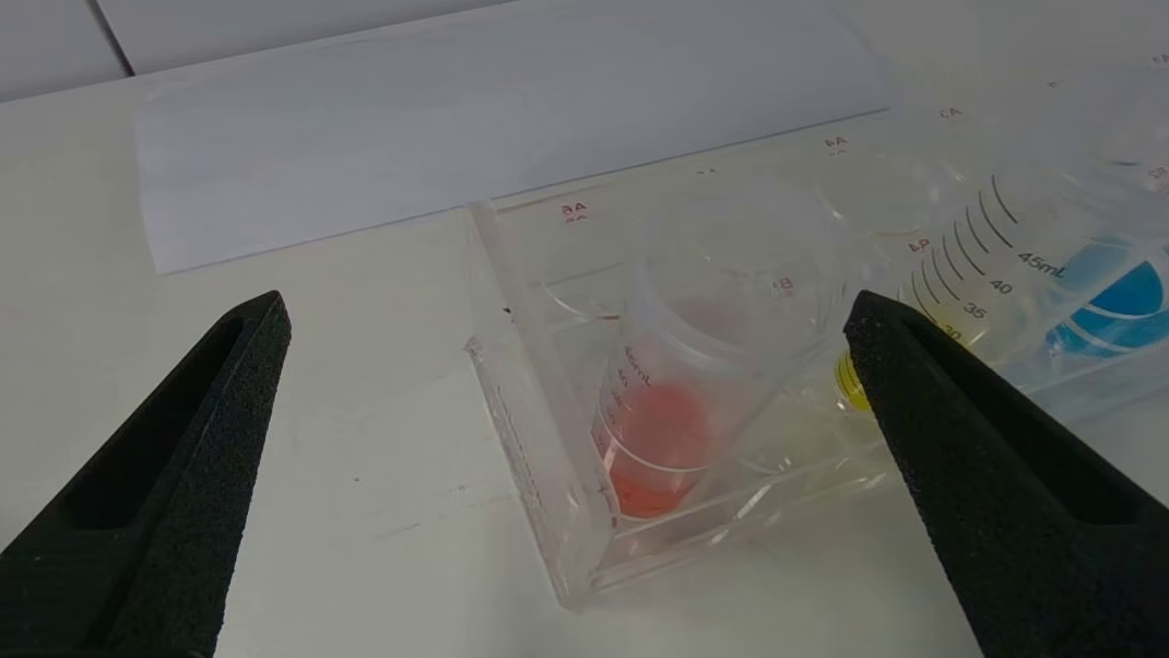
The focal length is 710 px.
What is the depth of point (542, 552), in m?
0.20
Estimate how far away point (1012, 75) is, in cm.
30.8
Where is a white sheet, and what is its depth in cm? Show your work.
Pixel: (474, 133)
Edges: (138, 179), (841, 21)
Apparent size = √((841 − 138)² + (179 − 21)²) = 721 px
Real size ≈ 30.8 cm
Depth = focal length × real size / apparent size = 710 × 30.8 / 721 = 30.3 cm
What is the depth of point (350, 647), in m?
0.18
